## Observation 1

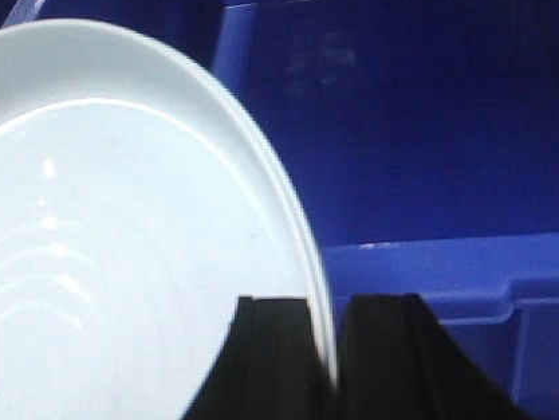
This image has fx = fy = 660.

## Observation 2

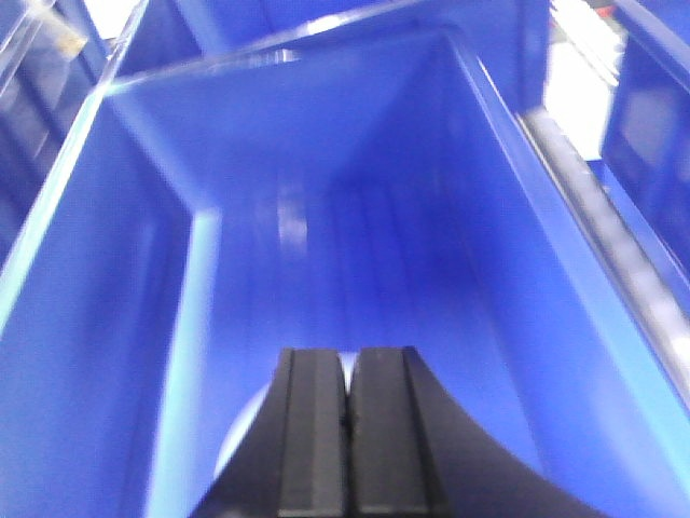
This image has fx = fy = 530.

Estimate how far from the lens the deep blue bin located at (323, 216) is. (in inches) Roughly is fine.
22

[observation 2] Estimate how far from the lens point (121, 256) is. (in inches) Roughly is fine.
18

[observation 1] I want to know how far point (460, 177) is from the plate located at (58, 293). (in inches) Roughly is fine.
13

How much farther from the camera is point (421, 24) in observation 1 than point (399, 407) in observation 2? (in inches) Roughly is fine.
18

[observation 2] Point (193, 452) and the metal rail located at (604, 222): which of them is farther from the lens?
metal rail located at (604, 222)

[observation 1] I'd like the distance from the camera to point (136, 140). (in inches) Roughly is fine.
6

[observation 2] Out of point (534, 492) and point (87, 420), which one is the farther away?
point (87, 420)

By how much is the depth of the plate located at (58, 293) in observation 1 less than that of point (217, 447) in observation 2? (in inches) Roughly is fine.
10

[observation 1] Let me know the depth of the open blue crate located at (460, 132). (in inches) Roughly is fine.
18

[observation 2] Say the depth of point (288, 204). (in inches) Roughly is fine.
23

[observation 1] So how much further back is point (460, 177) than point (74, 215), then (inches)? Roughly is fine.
11

